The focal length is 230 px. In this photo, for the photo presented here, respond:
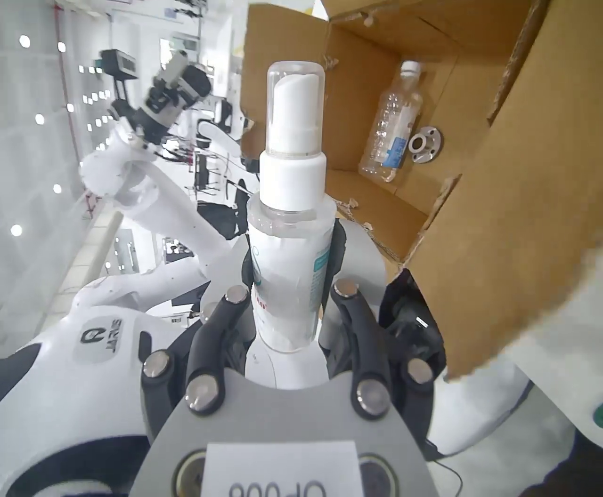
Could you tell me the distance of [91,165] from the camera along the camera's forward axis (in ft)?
1.27

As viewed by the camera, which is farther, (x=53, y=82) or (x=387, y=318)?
(x=53, y=82)

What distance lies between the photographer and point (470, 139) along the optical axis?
0.29 metres

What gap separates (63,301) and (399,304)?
627.1cm

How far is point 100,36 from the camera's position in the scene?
4.60 meters

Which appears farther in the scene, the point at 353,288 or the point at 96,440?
the point at 96,440

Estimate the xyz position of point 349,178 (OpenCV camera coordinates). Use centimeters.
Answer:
(11.4, -12.4, 43.7)

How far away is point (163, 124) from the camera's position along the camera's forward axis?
383 mm

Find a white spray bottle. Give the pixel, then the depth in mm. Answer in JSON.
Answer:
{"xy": [290, 197], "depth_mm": 90}

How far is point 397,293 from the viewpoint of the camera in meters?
0.80

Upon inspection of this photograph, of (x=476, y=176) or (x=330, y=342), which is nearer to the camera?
(x=330, y=342)

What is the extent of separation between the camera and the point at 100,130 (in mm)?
5331

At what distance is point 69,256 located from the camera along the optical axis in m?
4.93

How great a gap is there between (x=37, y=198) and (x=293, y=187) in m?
6.42

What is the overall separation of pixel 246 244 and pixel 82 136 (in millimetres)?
7641

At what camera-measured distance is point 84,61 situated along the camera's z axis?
470.1 cm

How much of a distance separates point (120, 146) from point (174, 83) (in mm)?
146

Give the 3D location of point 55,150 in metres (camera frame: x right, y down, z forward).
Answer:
(-5.079, -2.000, 4.597)
